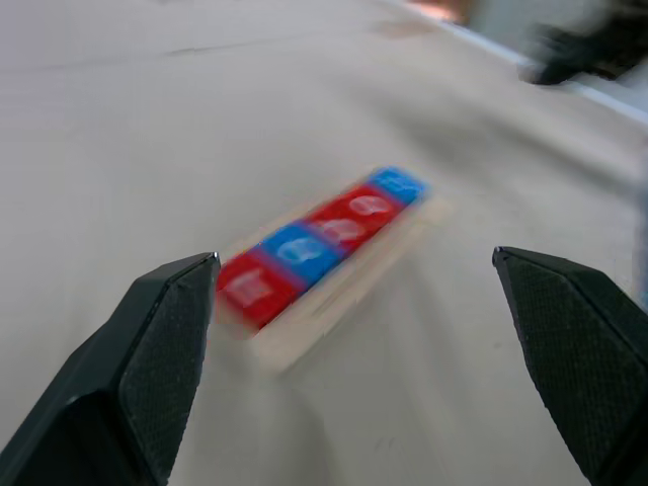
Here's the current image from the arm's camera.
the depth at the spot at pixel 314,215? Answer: 217 millimeters
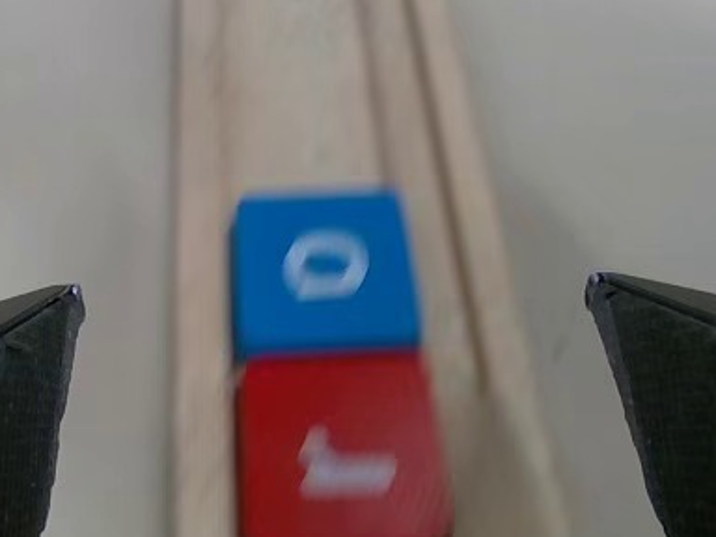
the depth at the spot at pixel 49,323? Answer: 86 millimeters
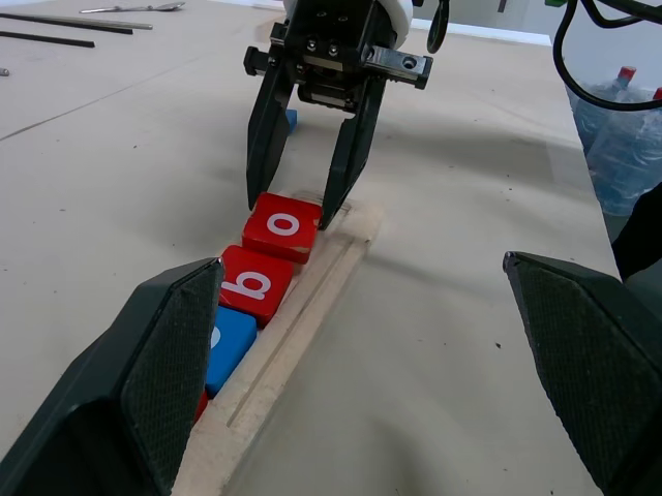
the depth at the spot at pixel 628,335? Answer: 63 millimeters
